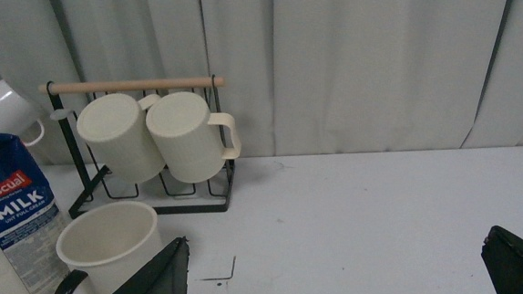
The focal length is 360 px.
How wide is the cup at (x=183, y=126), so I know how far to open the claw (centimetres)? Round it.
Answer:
9 centimetres.
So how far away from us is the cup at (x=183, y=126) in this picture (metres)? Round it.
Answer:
0.42 metres.
